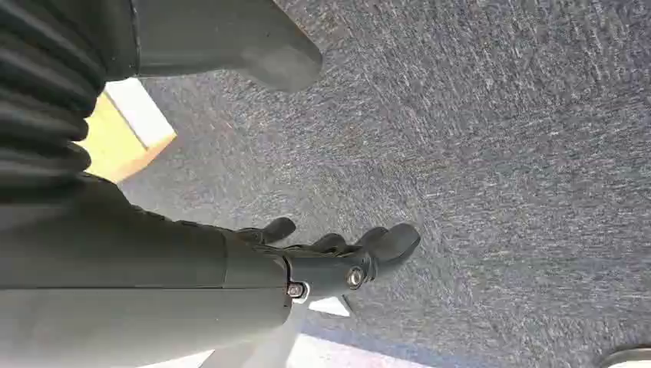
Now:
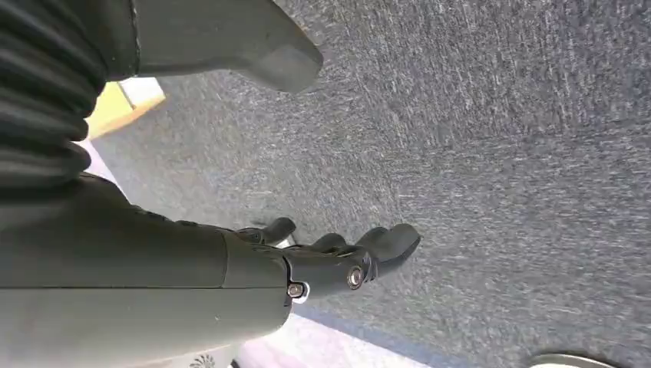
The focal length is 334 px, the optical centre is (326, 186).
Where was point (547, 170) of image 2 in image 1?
[589, 140]
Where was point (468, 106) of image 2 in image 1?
[489, 86]
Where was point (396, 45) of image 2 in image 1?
[403, 37]
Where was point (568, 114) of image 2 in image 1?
[604, 73]
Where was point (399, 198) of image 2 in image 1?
[427, 199]
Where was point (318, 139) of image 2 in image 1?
[334, 150]
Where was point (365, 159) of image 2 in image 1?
[386, 162]
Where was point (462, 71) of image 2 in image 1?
[477, 50]
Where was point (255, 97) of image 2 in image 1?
[264, 118]
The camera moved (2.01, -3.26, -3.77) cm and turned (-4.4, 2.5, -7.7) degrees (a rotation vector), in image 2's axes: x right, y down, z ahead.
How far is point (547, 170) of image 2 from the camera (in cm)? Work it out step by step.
Same point in image 1: (589, 140)
Lens distortion: small
With the camera's turn undone = (589, 140) rotated by (4.4, -2.5, 7.7) degrees = (574, 150)
Parallax in x = 574 - 547 = 27 px
Pixels from centre = 574 - 326 = 248 px
Depth = (focal length * move right - pixels from centre * move ahead) / parallax = (334 * 2.01 - 248 * (-3.77)) / 27 = (671.34 - (-934.96)) / 27 = 1606.3 / 27 = 59.5 cm
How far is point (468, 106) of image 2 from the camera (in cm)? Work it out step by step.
Same point in image 1: (489, 86)
Lens distortion: small
With the camera's turn undone = (489, 86) rotated by (4.4, -2.5, 7.7) degrees = (488, 82)
Parallax in y = 82 - 106 = -24 px
Pixels from centre = 82 - 186 = -104 px
Depth = (focal length * move down - pixels from centre * move ahead) / parallax = (334 * (-3.26) - (-104) * (-3.77)) / (-24) = (-1088.84 - 392.08) / (-24) = -1480.92 / (-24) = 61.7 cm
